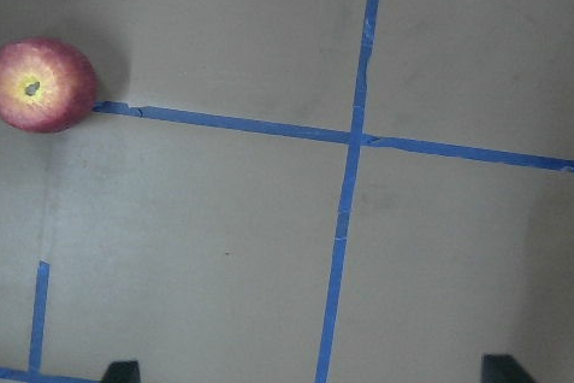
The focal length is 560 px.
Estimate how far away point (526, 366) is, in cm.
47.9
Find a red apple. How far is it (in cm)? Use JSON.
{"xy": [40, 84], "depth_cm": 40.4}
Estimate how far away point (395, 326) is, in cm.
47.7
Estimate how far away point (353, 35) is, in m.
0.46
